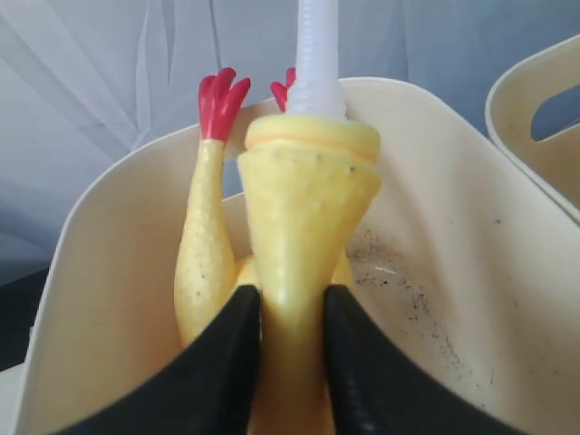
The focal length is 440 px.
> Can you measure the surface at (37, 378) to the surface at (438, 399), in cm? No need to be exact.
14
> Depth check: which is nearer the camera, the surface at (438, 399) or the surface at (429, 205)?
surface at (438, 399)
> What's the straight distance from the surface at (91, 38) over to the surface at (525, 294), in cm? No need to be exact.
32
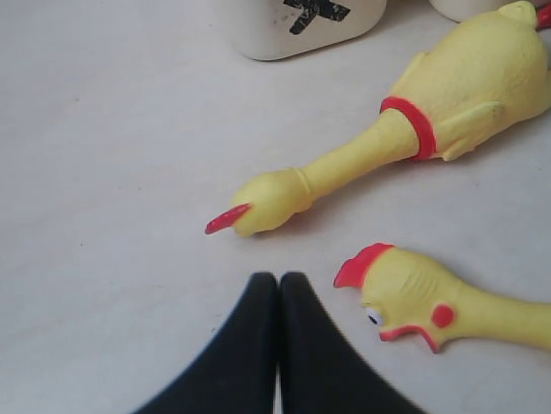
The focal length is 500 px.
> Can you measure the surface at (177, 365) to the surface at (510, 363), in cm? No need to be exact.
21
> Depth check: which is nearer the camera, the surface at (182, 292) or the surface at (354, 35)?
surface at (182, 292)
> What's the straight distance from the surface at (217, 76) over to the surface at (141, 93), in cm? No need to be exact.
7
